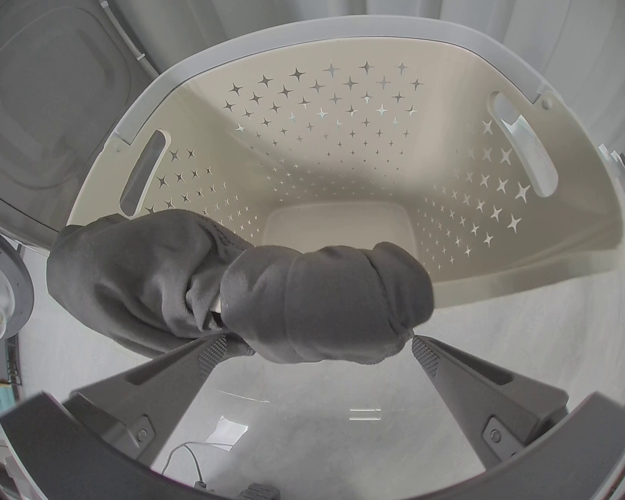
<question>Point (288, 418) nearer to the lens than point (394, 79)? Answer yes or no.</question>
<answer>no</answer>
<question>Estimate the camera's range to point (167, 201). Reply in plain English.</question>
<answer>20.6 cm, roughly.</answer>
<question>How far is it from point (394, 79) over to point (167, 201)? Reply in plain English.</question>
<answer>The distance is about 31.1 cm.</answer>
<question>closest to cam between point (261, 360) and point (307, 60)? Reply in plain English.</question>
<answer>Pretty sure it's point (307, 60).</answer>
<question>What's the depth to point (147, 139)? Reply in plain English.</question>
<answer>Roughly 16.5 cm.</answer>
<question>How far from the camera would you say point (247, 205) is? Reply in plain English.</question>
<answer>It's 38.1 cm away.</answer>
